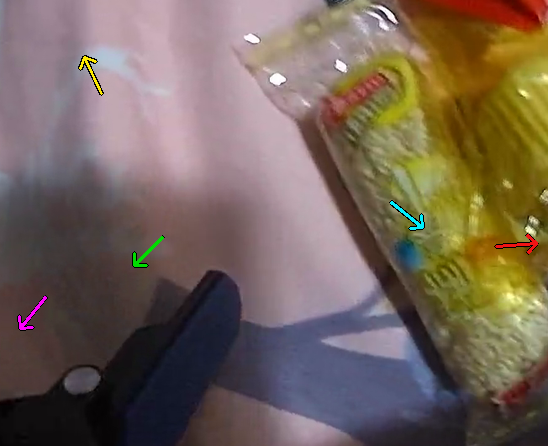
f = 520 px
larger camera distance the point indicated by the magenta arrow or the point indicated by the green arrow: the point indicated by the magenta arrow
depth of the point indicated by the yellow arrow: 14.9 cm
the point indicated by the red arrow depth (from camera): 10.8 cm
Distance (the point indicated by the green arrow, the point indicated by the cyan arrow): 7.6 cm
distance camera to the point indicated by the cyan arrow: 11.7 cm
